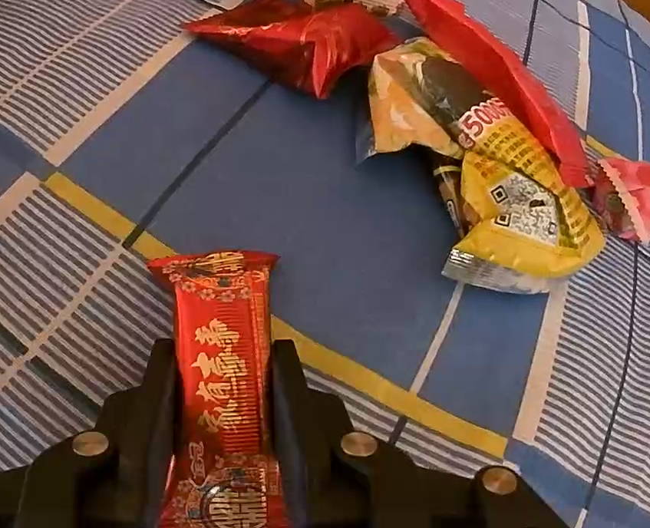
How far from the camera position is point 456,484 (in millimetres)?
79

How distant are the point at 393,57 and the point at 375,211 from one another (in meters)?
0.056

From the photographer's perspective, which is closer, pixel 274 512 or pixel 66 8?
pixel 274 512

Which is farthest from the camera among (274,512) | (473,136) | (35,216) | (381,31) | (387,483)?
(381,31)

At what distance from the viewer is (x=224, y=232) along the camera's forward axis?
13.6 cm

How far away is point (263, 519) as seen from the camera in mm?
98

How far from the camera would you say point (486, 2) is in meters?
0.229

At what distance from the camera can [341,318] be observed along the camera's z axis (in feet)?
0.437

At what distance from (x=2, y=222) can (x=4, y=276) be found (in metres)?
0.019

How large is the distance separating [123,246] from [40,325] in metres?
0.033

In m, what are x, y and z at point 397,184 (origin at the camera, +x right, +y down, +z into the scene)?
(0.025, -0.026, 0.158)

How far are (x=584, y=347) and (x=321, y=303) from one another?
0.098m

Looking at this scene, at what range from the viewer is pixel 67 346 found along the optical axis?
0.362 feet

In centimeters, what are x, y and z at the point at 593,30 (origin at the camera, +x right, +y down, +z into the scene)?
(18.8, -14.5, 24.9)

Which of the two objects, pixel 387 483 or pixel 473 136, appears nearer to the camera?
pixel 387 483

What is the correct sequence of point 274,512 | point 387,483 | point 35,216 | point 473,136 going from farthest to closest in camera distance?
point 473,136, point 35,216, point 274,512, point 387,483

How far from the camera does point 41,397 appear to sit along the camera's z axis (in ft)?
0.337

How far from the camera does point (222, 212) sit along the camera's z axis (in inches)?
5.46

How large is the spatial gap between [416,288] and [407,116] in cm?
5.5

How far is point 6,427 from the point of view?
3.80 inches

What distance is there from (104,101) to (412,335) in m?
0.129

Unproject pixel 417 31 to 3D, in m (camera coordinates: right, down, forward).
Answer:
(0.047, -0.104, 0.197)

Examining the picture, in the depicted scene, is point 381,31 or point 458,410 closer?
point 458,410
